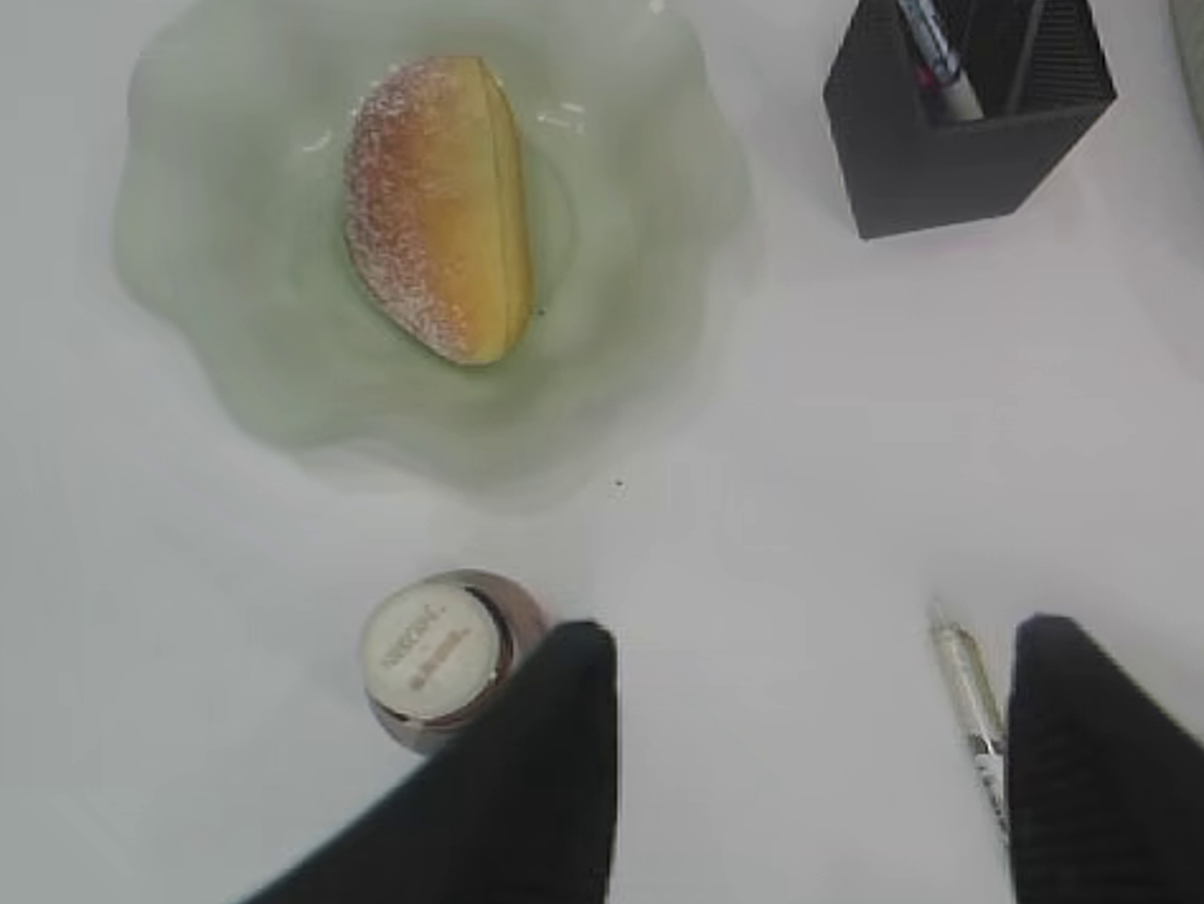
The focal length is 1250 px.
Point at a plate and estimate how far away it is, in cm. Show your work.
Location: (250, 85)
Edges: (130, 132), (724, 242)
Size in pixels = √((724 - 130)² + (242 - 132)²) = 604 px
Actual size ≈ 21.0 cm
Depth = focal length · actual size / size in pixels = 1250 · 21.0 / 604 = 43.5 cm
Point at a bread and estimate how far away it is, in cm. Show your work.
Location: (438, 242)
Edges: (421, 61), (448, 359)
Size in pixels = √((448 - 421)² + (359 - 61)²) = 299 px
Actual size ≈ 11.0 cm
Depth = focal length · actual size / size in pixels = 1250 · 11.0 / 299 = 46.0 cm
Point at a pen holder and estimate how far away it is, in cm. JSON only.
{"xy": [923, 168], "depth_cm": 45.9}
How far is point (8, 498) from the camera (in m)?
0.450
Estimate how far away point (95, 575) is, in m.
0.448
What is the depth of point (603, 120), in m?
0.509
